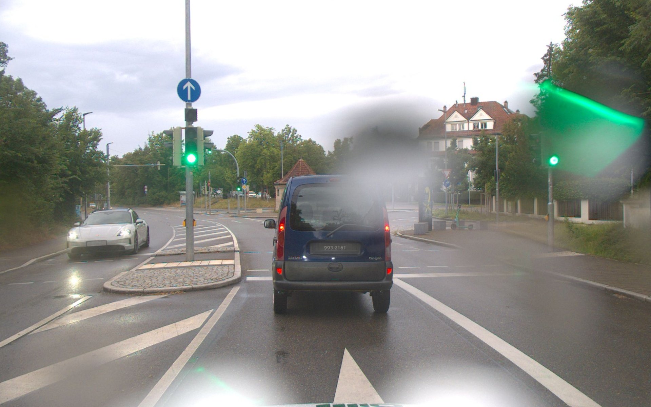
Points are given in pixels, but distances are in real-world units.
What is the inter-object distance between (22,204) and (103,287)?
1485 centimetres

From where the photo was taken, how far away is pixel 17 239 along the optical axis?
22159 mm

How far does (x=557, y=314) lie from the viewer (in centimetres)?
736

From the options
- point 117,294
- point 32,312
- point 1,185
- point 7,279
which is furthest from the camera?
point 1,185

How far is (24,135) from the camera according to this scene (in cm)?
2229

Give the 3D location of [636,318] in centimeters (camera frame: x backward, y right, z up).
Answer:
(-723, 403, -149)

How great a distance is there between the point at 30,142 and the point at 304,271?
21214mm

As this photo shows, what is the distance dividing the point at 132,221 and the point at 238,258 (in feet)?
19.0

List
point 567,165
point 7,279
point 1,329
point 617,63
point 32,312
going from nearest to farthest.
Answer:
point 1,329, point 32,312, point 7,279, point 617,63, point 567,165

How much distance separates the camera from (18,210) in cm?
2216

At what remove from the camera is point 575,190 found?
37158 mm

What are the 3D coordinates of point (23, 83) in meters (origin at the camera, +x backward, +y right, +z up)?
(-56.19, -31.59, 11.39)

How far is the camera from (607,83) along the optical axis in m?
15.0

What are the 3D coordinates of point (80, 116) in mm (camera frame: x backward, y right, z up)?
(-38792, -17737, 5683)

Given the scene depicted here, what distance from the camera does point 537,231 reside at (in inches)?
766

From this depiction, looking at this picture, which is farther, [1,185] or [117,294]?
[1,185]

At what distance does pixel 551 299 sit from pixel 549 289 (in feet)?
3.23

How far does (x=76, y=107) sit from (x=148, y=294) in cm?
3302

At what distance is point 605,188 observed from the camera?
3561 cm

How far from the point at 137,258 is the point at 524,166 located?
31.9 meters

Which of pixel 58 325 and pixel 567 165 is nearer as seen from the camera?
pixel 58 325

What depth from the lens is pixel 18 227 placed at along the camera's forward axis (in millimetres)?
22488

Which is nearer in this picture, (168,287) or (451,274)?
(168,287)
